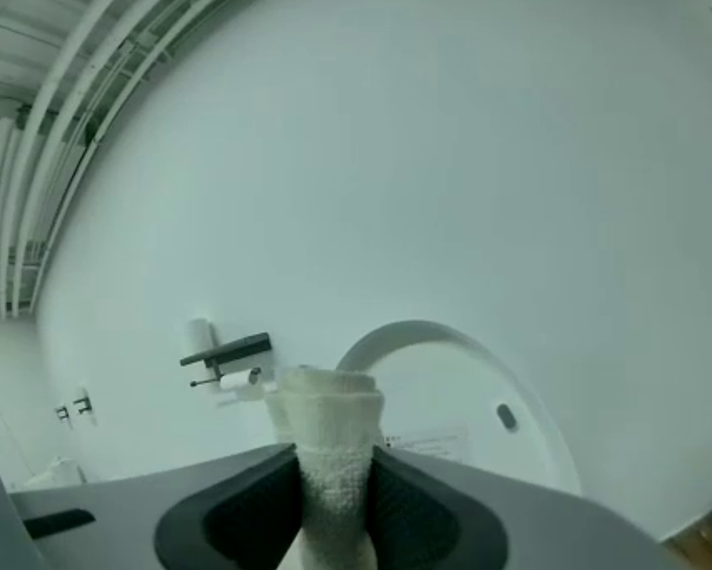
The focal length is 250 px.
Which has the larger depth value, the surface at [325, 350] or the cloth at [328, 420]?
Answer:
the surface at [325, 350]
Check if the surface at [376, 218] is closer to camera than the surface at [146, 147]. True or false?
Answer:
true
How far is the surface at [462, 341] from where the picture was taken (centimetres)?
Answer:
36.9 centimetres
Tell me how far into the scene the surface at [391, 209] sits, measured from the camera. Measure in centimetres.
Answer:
55.0 centimetres
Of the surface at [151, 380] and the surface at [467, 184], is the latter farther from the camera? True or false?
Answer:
false
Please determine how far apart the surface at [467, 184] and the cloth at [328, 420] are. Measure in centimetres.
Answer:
55.0 centimetres
